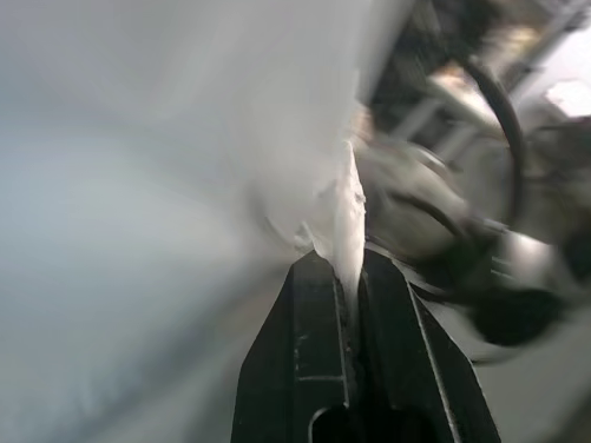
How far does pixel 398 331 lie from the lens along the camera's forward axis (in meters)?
0.068

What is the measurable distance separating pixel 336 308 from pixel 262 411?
0.020 metres

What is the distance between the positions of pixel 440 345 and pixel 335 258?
2.5 centimetres

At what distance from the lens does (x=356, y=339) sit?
0.238 ft

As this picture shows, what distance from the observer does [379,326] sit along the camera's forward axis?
0.069m

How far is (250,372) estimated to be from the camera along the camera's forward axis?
6.6 centimetres

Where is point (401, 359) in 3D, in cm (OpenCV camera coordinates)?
(1.5, 1.9, 6.4)

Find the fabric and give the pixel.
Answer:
(343, 206)

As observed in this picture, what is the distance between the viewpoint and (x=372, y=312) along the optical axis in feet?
0.235

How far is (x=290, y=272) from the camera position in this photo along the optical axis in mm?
80

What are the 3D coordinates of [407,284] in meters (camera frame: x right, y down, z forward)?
(0.019, 0.011, 0.077)

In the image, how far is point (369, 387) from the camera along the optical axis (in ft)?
0.212

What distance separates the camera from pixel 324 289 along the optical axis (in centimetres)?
7.6
